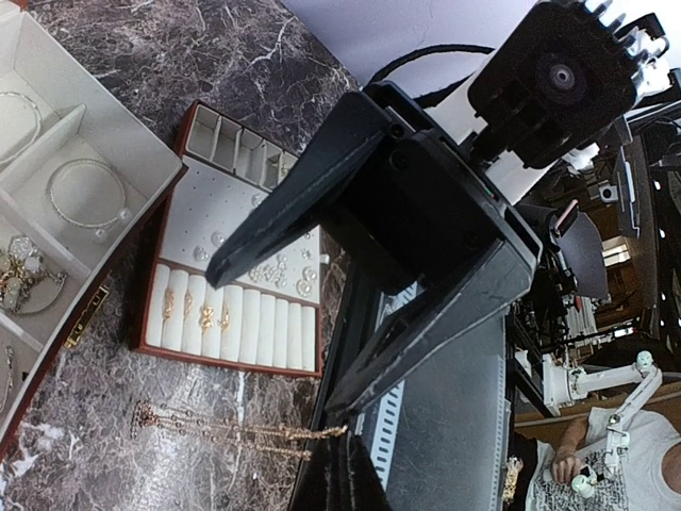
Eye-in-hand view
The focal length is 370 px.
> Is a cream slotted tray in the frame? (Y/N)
Y
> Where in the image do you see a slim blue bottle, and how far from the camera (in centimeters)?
no slim blue bottle in view
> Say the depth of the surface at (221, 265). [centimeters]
10.0 cm
